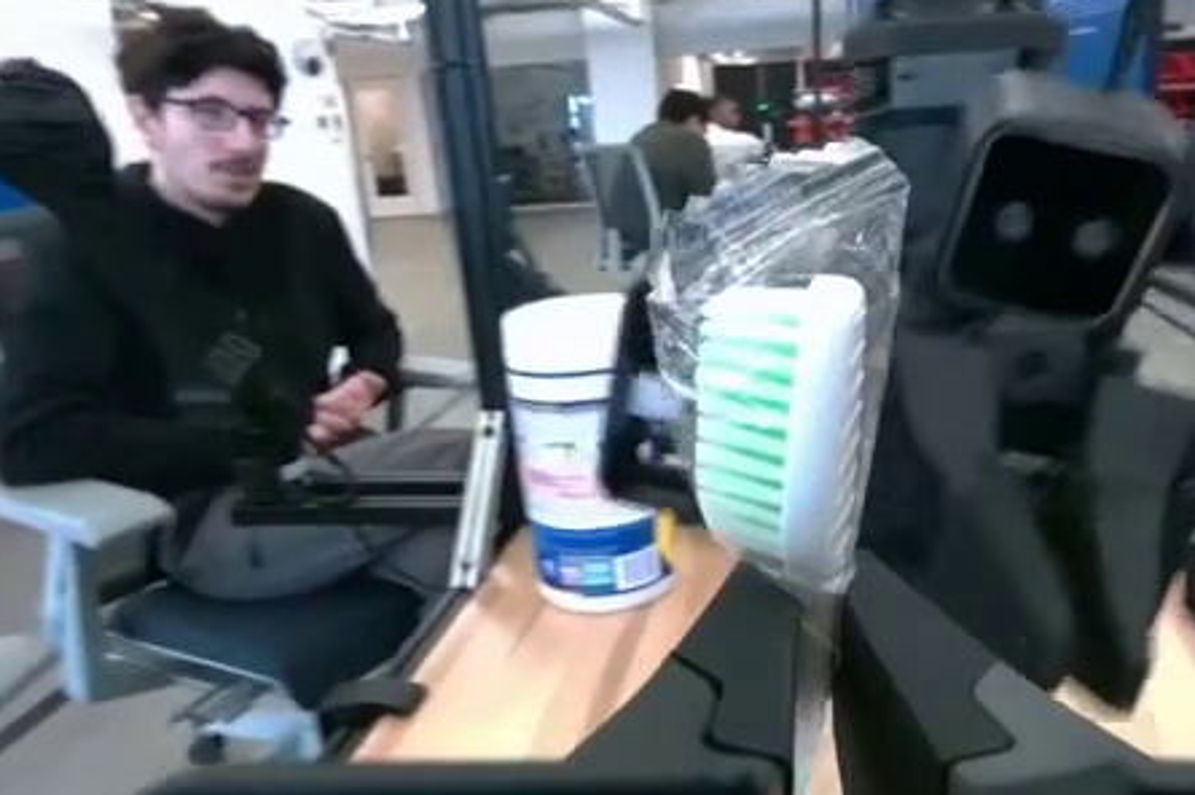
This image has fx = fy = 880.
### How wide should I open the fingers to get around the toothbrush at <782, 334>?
approximately 1.7 cm

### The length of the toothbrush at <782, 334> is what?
approximately 2.8 cm

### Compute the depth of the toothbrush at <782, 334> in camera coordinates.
approximately 8.5 cm

